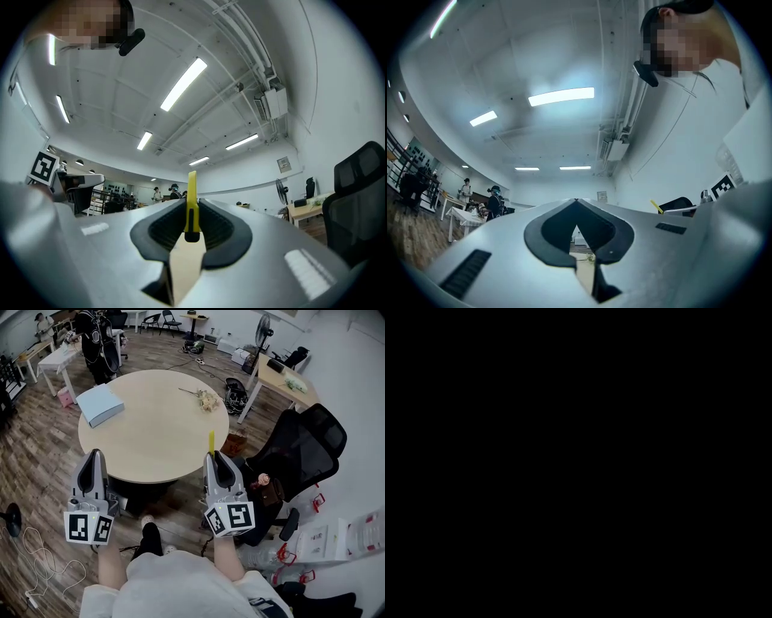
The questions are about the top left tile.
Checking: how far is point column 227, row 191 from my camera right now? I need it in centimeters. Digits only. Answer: 450.4
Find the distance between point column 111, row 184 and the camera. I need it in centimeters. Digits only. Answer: 525.3
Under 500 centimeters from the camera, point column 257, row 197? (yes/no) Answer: yes
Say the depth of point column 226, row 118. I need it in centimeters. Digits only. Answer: 291.4
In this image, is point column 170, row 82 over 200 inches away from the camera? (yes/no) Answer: no
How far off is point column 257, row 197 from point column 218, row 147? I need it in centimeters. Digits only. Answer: 299.9
